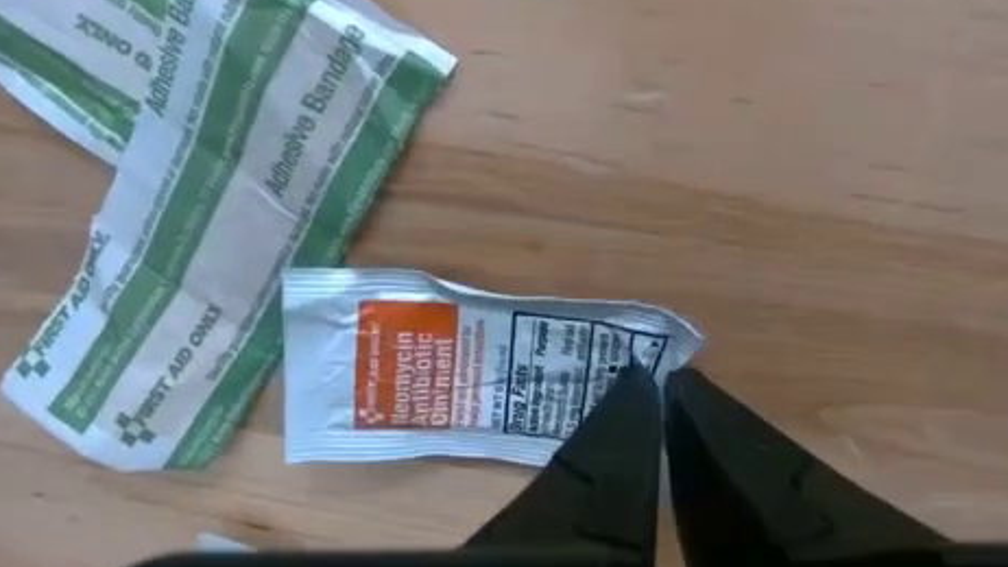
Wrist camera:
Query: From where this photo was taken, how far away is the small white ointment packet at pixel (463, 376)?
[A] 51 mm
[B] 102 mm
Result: [B] 102 mm
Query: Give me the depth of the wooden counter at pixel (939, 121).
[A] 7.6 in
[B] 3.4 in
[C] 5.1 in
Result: [B] 3.4 in
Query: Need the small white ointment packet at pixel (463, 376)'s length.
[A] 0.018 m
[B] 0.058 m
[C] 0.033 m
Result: [B] 0.058 m
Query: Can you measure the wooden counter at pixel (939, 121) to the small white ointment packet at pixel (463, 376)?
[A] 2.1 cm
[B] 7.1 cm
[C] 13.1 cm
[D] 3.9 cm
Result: [B] 7.1 cm
